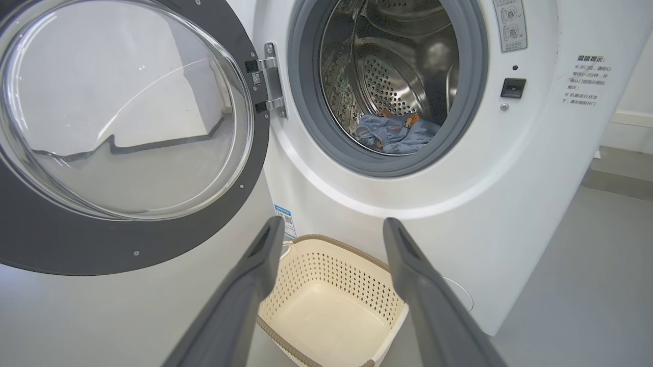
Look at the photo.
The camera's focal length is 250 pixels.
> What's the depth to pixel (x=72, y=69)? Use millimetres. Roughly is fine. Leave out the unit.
288
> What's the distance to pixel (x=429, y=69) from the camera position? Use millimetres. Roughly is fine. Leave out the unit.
623
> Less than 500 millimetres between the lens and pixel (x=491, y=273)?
Yes
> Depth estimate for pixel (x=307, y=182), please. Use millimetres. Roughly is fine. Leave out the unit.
544
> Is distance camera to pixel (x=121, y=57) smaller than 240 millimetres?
No
